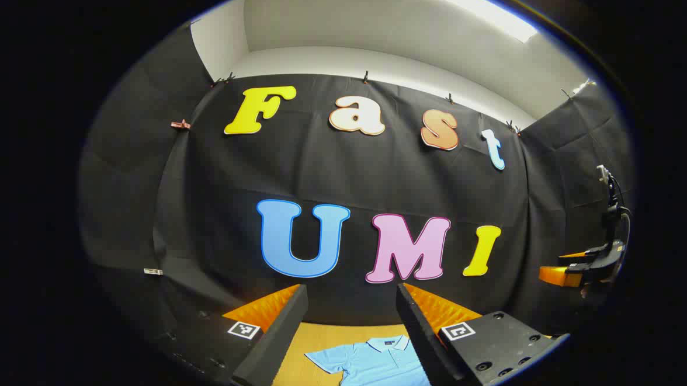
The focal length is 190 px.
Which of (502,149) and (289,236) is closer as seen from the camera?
(289,236)

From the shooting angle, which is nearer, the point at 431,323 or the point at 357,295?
the point at 431,323

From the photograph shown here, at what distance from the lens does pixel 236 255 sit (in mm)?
573

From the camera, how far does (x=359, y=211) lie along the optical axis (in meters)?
0.624

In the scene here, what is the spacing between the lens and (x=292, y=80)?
2.326 ft

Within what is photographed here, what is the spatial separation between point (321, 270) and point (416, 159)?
1.976ft

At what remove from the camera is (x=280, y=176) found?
612mm

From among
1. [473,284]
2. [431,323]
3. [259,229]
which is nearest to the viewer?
[431,323]

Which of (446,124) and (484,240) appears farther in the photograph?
(446,124)

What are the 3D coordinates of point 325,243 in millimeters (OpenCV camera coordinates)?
(-60, 190, 594)

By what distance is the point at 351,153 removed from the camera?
0.664 metres

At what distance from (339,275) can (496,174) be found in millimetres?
929

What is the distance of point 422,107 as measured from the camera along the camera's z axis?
0.764 metres

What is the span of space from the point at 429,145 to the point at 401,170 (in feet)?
0.669

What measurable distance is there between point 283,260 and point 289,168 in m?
0.361

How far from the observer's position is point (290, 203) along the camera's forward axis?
595 mm

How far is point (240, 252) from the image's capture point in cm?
57.5

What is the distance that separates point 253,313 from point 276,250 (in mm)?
546

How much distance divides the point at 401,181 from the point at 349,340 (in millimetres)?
763

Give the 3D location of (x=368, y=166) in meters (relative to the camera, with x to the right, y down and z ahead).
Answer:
(0.091, -0.111, 0.663)

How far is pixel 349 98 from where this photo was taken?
0.721 meters

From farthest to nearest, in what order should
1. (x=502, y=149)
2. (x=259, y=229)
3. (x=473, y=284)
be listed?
(x=502, y=149) → (x=473, y=284) → (x=259, y=229)

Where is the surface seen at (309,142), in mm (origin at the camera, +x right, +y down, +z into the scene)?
(-123, -207, 646)
